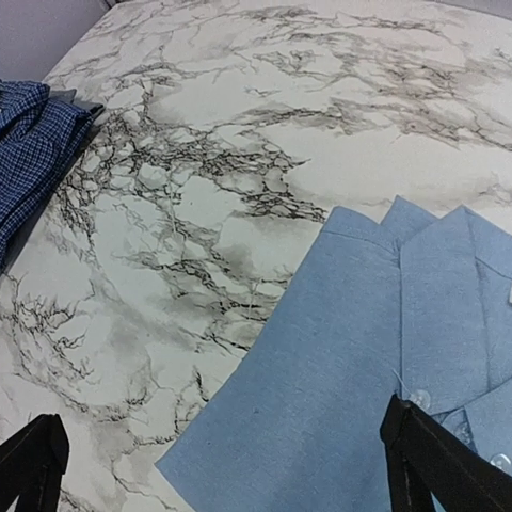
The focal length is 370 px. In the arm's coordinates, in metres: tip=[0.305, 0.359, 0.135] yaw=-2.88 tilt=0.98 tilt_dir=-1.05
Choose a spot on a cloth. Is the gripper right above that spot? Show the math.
Cloth: pixel (8, 148)
Going straight down, the gripper lands at: (282, 432)
Offset right in the picture: about -0.269 m
Offset up in the picture: about 0.272 m
Picture right, in the arm's axes = (cos(yaw), sin(yaw)) = (cos(-2.88), sin(-2.88)) = (-0.966, -0.259)
Picture up, in the arm's axes = (-sin(yaw), cos(yaw)) = (0.259, -0.966)
Move = offset right * picture right + offset up * picture up = -0.269 * (-0.966, -0.259) + 0.272 * (0.259, -0.966) = (0.330, -0.193) m
New position = tip + move = (0.305, 0.359) + (0.330, -0.193) = (0.635, 0.166) m
Distance to move = sqrt(0.330^2 + (-0.193)^2) = 0.382 m
Lined up (within 0.02 m)? 0.382 >= 0.02, so no
